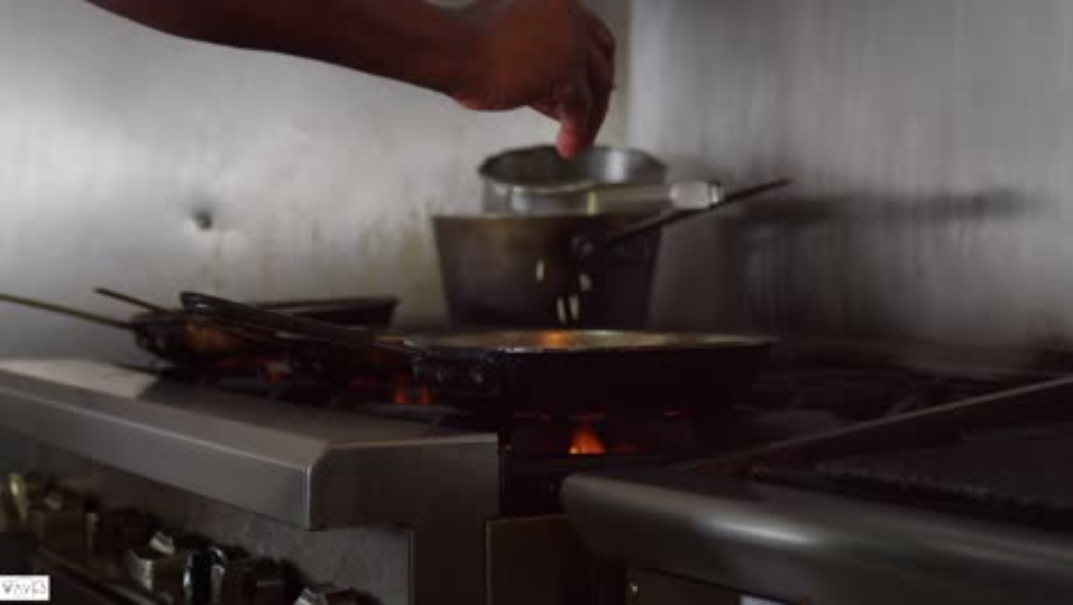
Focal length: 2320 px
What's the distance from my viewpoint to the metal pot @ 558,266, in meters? Approximately 2.02m.
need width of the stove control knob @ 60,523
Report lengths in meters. It measures about 0.06m.
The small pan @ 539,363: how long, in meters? It comes to about 0.37m.
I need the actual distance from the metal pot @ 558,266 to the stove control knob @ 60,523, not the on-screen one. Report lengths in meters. About 0.49m.
